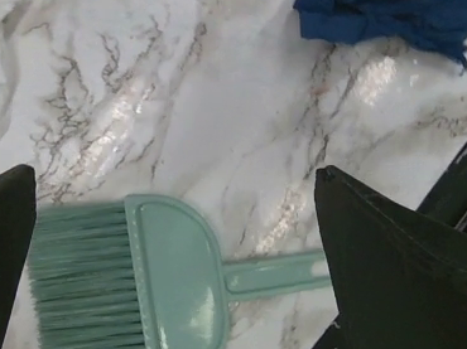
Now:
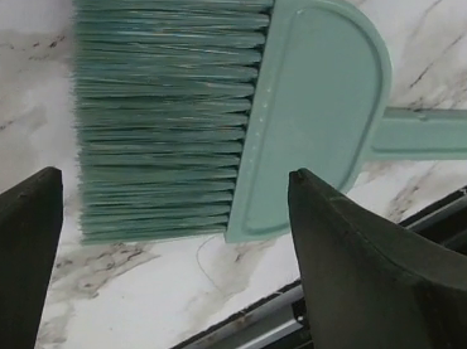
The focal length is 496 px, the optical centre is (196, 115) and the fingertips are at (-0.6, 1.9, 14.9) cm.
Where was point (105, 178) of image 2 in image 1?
out of view
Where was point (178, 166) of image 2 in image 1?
[101, 335]
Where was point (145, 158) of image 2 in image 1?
[79, 332]
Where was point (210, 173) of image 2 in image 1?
[124, 338]
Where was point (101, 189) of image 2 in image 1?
out of view
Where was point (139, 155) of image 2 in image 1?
[75, 329]
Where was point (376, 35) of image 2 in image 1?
[195, 213]
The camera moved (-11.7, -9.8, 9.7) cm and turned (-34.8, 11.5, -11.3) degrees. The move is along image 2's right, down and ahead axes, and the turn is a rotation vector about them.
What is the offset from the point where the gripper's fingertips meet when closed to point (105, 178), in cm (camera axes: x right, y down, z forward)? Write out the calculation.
Match in image 1: out of view, so can't triangulate
Depth by eye ≈ 19.4 cm
Right of the camera = (x - centre x) * depth / focal length = (105 - 196) * 19.4 / 496 = -3.6 cm
Down from the camera = (y - centre y) * depth / focal length = (178 - 115) * 19.4 / 496 = 2.5 cm
Offset = (right, down, depth) - fingertips = (-3.6, 2.5, 19.4) - (-0.6, 1.9, 14.9) = (-3.0, 0.6, 4.5) cm
Would the fingertips close on that exact spot? no
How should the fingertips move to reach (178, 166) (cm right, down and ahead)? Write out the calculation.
Match in image 1: (101, 335)
Lens distortion: small
Corrected for the turn = (101, 335) rotated by (34.8, -11.5, 11.3) degrees = (-13, -9)
Disparity in x = -13 - 178 = -191 px
Pixels from centre = -13 - 196 = -209 px
Depth = (focal length * move right - pixels from centre * move ahead) / disparity = (496 * (-11.7) - (-209) * 9.7) / (-191) = (-5803.2 - (-2027.3)) / (-191) = -3775.9 / (-191) = 19.8 cm
Right of the camera = (x - centre x) * depth / focal length = (178 - 196) * 19.8 / 496 = -0.7 cm
Down from the camera = (y - centre y) * depth / focal length = (166 - 115) * 19.8 / 496 = 2.0 cm
Offset = (right, down, depth) - fingertips = (-0.7, 2.0, 19.8) - (-0.6, 1.9, 14.9) = (-0.1, 0.1, 4.9) cm
Would the fingertips close on that exact spot? no
